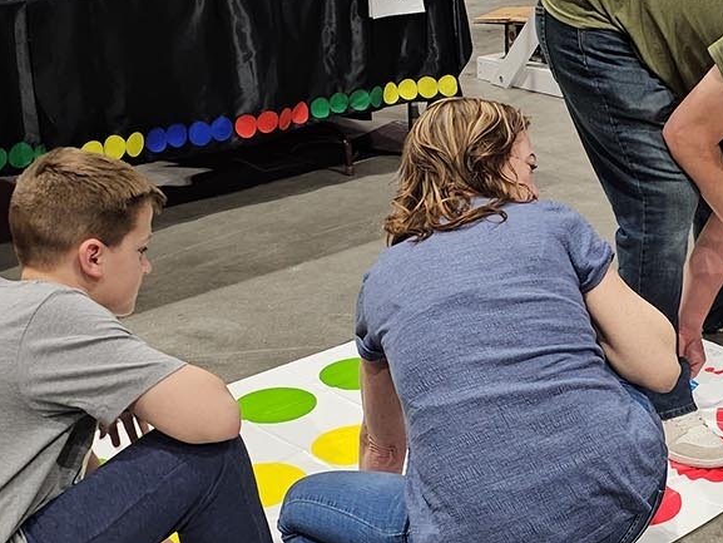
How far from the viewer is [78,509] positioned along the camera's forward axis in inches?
71.7

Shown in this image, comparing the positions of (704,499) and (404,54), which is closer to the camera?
(704,499)

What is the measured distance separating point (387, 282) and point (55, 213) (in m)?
0.44

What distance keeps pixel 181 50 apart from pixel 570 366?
2.46 m

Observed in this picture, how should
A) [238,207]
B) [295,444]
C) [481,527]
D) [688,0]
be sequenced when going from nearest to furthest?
1. [481,527]
2. [688,0]
3. [295,444]
4. [238,207]

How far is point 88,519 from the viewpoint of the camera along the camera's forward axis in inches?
71.3

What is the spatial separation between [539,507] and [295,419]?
120 cm

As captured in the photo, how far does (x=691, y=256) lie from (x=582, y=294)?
1.11 metres

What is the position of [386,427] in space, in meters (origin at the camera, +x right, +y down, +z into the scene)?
(0.04, 0.25, 2.09)

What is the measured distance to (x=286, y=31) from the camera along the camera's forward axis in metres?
4.13

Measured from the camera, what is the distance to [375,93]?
439 cm

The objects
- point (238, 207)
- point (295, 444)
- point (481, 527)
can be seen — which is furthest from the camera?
point (238, 207)

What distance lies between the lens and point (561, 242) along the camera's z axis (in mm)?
1796

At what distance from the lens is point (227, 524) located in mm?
1897

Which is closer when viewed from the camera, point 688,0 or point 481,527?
point 481,527

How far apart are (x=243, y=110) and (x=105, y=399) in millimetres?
2493

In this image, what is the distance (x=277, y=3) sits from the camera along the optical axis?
4.09 meters

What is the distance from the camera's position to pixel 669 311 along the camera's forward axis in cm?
258

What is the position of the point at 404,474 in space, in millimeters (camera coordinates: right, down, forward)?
(70, 325, 2109)

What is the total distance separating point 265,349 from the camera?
3228mm

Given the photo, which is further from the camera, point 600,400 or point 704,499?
point 704,499

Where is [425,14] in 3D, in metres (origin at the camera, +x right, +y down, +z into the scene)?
(0.22, -0.85, 4.39)

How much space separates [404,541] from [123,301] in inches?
20.1
